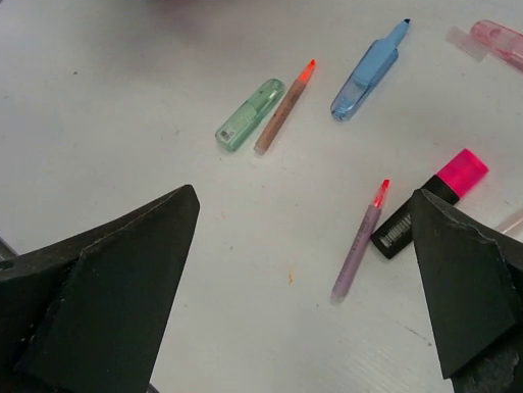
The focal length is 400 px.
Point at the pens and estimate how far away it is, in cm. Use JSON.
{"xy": [357, 255], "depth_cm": 32.1}
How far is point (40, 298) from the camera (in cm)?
6.7
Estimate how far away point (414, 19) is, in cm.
38.3
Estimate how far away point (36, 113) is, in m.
0.511
